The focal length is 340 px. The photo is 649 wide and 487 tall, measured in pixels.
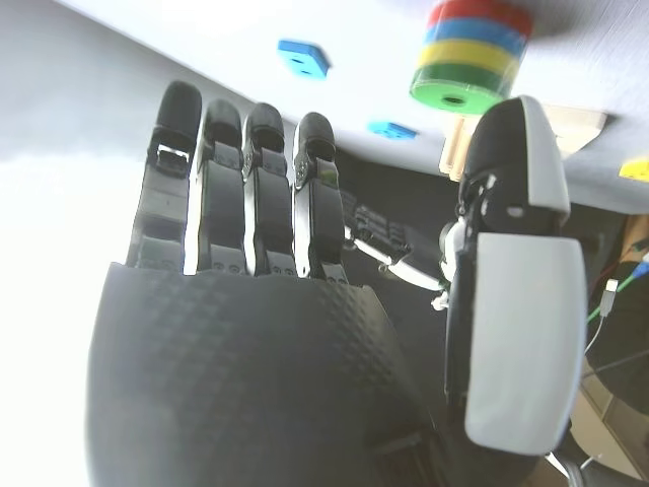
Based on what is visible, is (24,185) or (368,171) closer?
(24,185)

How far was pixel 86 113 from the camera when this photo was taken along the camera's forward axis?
30.1 cm

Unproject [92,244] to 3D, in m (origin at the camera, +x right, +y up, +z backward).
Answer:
(-0.259, 0.025, -0.355)

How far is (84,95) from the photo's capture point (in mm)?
294

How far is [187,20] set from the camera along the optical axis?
0.215 metres

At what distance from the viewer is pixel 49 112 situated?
0.276 metres

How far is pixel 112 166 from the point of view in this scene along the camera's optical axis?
342 millimetres

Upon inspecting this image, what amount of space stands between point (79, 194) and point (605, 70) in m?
0.417

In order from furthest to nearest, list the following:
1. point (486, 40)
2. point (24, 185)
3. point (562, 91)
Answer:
point (24, 185) → point (562, 91) → point (486, 40)

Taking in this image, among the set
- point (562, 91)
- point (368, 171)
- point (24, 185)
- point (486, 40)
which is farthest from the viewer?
point (368, 171)

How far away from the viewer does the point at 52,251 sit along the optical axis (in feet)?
1.058

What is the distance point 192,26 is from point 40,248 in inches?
9.84

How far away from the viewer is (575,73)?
168mm

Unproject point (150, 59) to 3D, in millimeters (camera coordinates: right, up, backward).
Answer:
(-183, 207, -328)

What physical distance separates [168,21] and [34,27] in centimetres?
12.2

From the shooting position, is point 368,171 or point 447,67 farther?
point 368,171

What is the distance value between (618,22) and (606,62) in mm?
34

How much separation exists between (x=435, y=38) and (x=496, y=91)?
0.109 ft

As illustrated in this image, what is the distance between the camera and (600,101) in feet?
0.628

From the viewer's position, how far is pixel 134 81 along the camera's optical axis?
32.5cm

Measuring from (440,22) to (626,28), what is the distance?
2.78 inches

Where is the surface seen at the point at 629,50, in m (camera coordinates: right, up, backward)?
(0.125, 0.092, -0.136)
